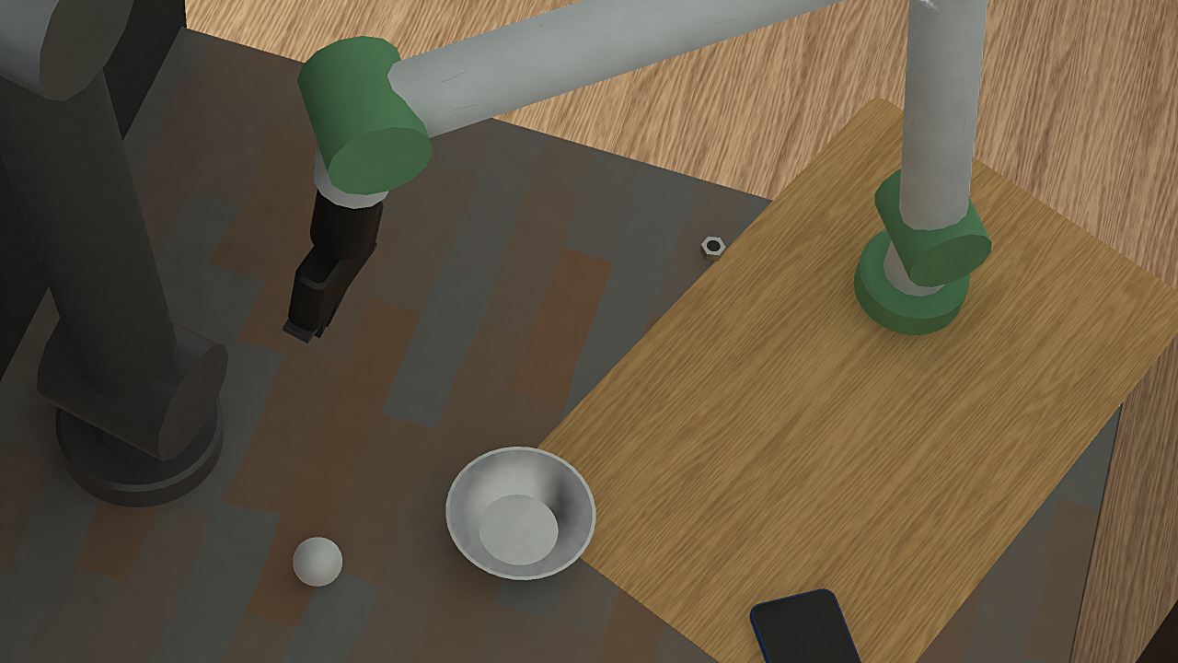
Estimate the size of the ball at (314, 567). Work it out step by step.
Actual size ≈ 3.9 cm
Edges: (306, 583), (328, 540)
Apparent size = √((328 − 306)² + (583 − 540)²) = 48 px
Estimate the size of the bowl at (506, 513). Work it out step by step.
Actual size ≈ 12.3 cm
Edges: (445, 513), (594, 513)
Apparent size = 594 − 445 = 149 px
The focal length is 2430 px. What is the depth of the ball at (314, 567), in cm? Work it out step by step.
Depth = focal length × actual size / apparent size = 2430 × 3.9 / 48 = 197.4 cm
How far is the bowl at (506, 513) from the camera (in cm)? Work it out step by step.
Depth = focal length × actual size / apparent size = 2430 × 12.3 / 149 = 200.6 cm
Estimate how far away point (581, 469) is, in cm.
205.6
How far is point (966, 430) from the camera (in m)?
2.112
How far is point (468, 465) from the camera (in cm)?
200.9
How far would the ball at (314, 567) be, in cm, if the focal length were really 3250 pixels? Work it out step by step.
Depth = focal length × actual size / apparent size = 3250 × 3.9 / 48 = 264.1 cm
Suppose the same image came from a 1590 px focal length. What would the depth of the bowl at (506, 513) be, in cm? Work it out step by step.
Depth = focal length × actual size / apparent size = 1590 × 12.3 / 149 = 131.3 cm
